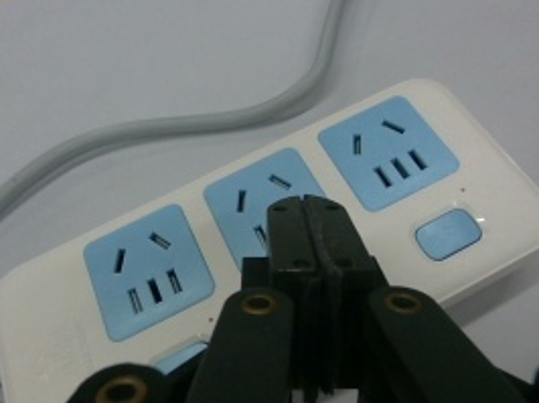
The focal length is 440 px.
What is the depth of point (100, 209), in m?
0.181
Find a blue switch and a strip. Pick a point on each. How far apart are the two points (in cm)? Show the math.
Blue switch: at (448, 233), depth: about 12.8 cm
Strip: at (507, 197), depth: about 13.2 cm
Offset in the image plane: about 2.2 cm
Depth offset = 13.2 - 12.8 = 0.4 cm
Straight-line distance = sqrt(offset in the image plane^2 + depth offset^2) = sqrt(2.2^2 + 0.4^2) = 2.2 cm
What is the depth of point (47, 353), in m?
0.126
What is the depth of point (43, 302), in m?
0.133
